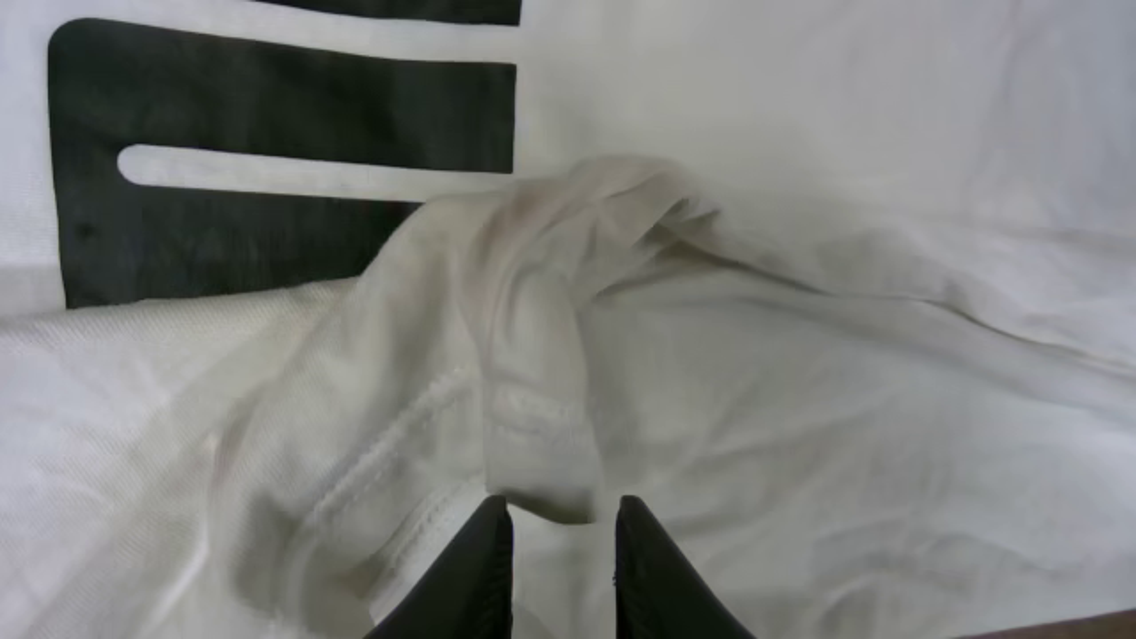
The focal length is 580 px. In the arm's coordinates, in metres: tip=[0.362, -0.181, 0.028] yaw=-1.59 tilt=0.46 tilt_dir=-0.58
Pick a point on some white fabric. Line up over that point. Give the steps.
White fabric: pixel (565, 357)
Where the gripper would land: (528, 467)
Error right in the picture ≈ 0.008 m
Error up in the picture ≈ 0.024 m
Picture right, in the arm's axes = (cos(yaw), sin(yaw)) = (cos(-1.59), sin(-1.59)) = (-0.019, -1.000)
Picture up, in the arm's axes = (-sin(yaw), cos(yaw)) = (1.000, -0.019)
Move = error right × picture right + error up × picture up = 0.008 × (-0.019, -1.000) + 0.024 × (1.000, -0.019) = (0.024, -0.008) m
Goal = tip + move = (0.362, -0.181) + (0.024, -0.008) = (0.386, -0.189) m
Distance to move = √(0.024² + (-0.008)²) = 0.025 m
Lined up before the move (within 0.02 m)? 0.025 ≥ 0.02, so no
